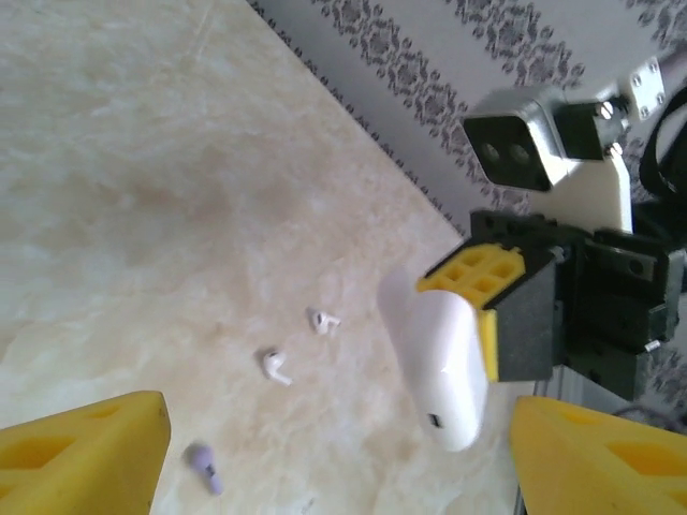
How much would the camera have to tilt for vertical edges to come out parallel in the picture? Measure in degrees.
43

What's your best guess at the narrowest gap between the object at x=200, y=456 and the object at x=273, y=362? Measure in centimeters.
7.2

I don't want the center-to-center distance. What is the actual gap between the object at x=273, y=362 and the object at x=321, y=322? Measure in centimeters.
4.7

